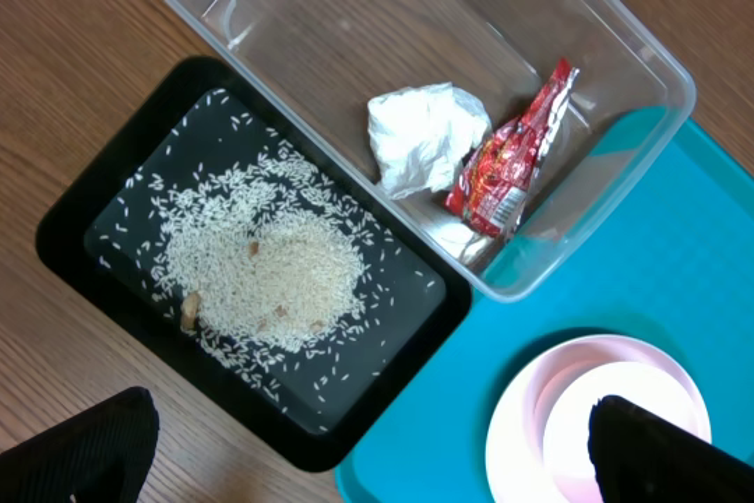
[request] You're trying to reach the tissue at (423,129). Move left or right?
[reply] right
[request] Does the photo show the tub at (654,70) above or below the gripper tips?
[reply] above
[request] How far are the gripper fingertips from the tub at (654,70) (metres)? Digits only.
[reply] 0.29
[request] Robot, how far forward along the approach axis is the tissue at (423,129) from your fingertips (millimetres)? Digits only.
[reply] 246
